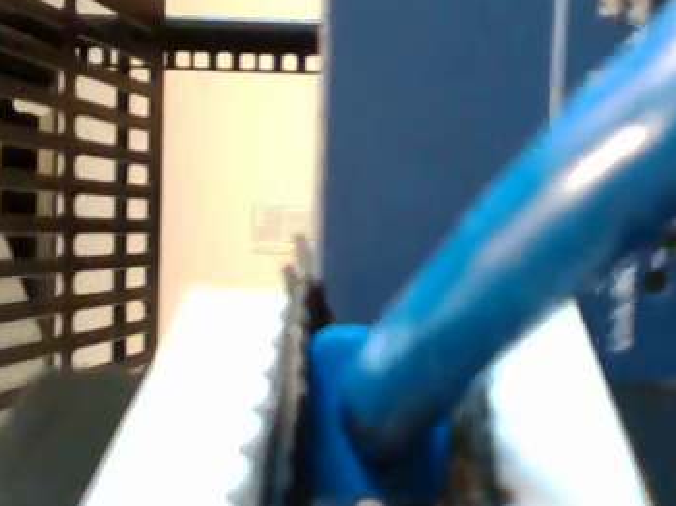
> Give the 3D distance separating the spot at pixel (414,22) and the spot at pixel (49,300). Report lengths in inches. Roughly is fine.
Roughly 15 in in a straight line.
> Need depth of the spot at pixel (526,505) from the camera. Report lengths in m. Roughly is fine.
Close to 0.08 m.
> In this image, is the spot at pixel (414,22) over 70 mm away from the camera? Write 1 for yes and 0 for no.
1
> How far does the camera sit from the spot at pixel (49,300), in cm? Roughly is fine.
The camera is 50 cm from the spot at pixel (49,300).
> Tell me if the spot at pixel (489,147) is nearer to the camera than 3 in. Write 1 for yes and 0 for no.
0
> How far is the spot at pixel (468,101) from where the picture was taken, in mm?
Around 130 mm.
